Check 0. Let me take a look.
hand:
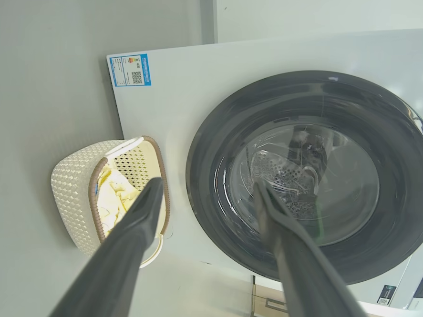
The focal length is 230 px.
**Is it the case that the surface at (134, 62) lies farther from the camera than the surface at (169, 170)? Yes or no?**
No.

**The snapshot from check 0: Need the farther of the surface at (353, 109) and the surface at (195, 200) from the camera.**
I think the surface at (195, 200).

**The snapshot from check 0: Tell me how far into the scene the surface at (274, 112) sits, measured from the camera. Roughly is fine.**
Roughly 43 centimeters.

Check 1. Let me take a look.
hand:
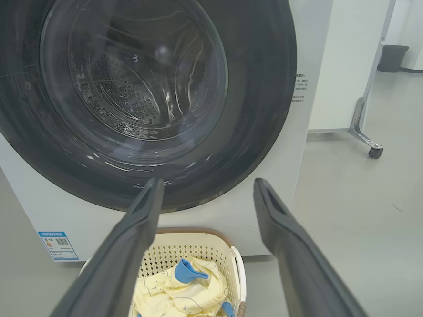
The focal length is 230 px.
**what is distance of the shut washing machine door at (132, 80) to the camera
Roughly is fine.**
Maybe 41 centimeters.

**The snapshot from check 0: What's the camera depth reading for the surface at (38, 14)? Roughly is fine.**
Roughly 42 centimeters.

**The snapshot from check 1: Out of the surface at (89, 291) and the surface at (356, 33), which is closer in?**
Pretty sure it's the surface at (89, 291).

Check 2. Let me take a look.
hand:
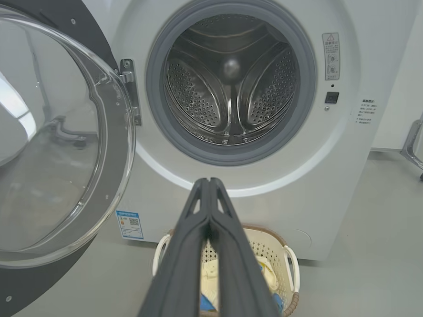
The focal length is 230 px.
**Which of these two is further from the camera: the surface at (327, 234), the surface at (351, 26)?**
It would be the surface at (327, 234).

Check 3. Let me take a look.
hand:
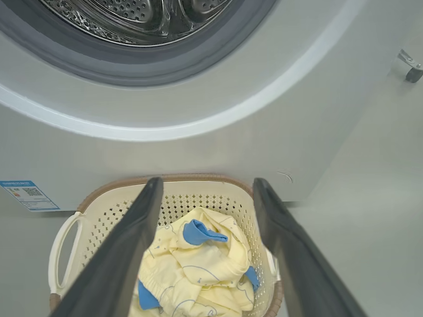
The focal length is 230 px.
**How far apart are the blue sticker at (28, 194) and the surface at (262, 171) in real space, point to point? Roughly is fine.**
It comes to 42 centimeters.

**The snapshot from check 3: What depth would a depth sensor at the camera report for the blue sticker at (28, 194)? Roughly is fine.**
41 centimeters.

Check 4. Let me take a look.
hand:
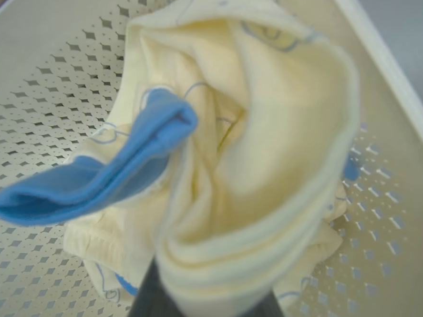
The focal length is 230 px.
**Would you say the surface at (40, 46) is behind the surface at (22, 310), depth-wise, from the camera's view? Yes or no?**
No.

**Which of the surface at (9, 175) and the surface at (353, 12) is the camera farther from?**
The surface at (9, 175) is the more distant one.

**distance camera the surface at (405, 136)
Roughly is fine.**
I'd estimate 8 centimeters.

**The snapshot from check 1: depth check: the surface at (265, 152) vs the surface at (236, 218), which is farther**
The farther one is the surface at (236, 218).

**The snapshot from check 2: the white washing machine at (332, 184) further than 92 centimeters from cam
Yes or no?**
No.

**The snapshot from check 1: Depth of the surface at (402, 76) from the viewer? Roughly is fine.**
Approximately 246 centimeters.

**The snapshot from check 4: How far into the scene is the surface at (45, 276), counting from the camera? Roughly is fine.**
Its depth is about 19 centimeters.

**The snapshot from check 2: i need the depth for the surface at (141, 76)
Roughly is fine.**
That's 45 centimeters.

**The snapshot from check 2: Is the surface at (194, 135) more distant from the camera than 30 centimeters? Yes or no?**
Yes.

